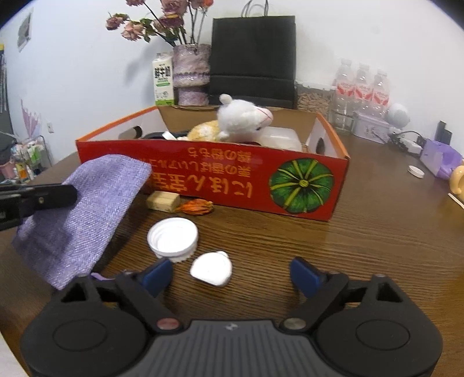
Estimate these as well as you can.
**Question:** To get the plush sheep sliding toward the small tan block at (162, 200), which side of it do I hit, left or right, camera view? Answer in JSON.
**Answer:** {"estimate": "right"}

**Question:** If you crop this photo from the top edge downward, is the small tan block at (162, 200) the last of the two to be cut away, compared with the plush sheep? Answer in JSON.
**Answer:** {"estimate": "yes"}

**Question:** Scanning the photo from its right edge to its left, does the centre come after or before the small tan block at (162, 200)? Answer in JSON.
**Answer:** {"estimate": "before"}

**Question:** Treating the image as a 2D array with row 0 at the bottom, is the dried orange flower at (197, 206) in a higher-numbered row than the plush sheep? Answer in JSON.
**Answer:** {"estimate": "no"}

